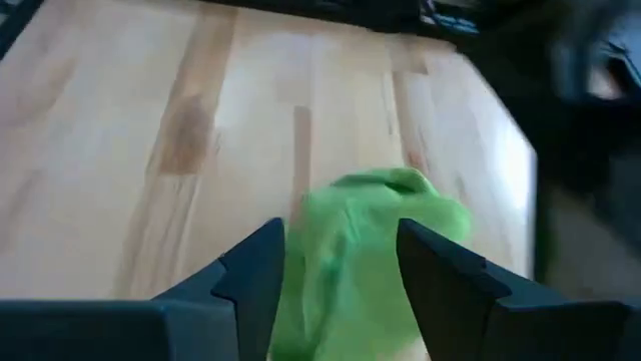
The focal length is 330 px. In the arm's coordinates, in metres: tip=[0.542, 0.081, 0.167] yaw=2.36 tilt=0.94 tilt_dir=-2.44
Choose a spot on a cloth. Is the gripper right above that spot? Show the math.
Cloth: pixel (350, 250)
Where the gripper would land: (312, 308)
Offset right in the picture ≈ 0.023 m
Offset up in the picture ≈ 0.036 m
Picture right, in the arm's axes = (cos(yaw), sin(yaw)) = (cos(2.36), sin(2.36)) = (-0.710, 0.704)
Picture up, in the arm's axes = (-sin(yaw), cos(yaw)) = (-0.704, -0.710)
Move = offset right × picture right + offset up × picture up = 0.023 × (-0.710, 0.704) + 0.036 × (-0.704, -0.710) = (-0.042, -0.009) m
Target = tip + move = (0.542, 0.081) + (-0.042, -0.009) = (0.500, 0.072) m
Length of the move = √((-0.042)² + (-0.009)²) = 0.043 m
Lined up (within 0.02 m)? 0.043 ≥ 0.02, so no
